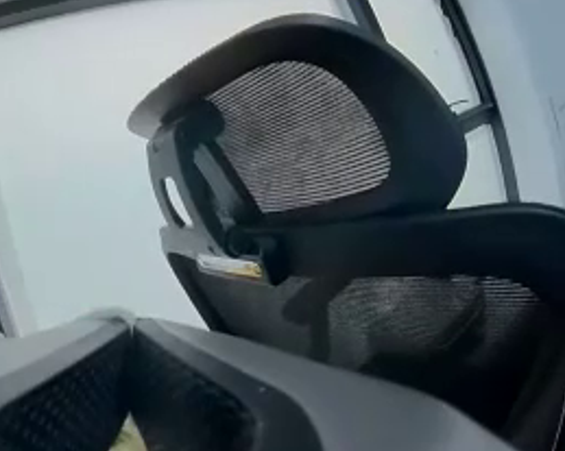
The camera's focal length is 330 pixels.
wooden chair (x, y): not in the image
the point at (25, 81) observed depth: 27 in
distant one of the point at (35, 319), the point at (302, 258): the point at (35, 319)
